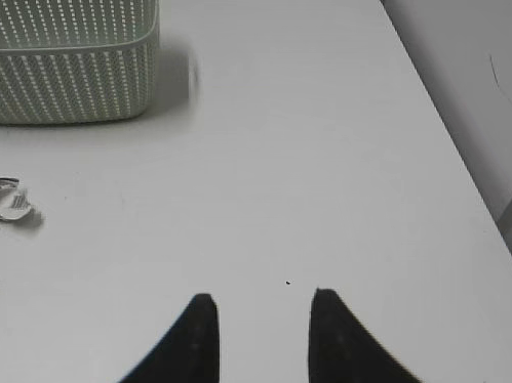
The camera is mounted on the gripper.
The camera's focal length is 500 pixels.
Q1. Is your hand currently to the left of the basket located at (27, 61)? True or false?
A1. false

Q2. To narrow the gap to the basket located at (27, 61), which vertical direction should the gripper move in the picture?
A2. up

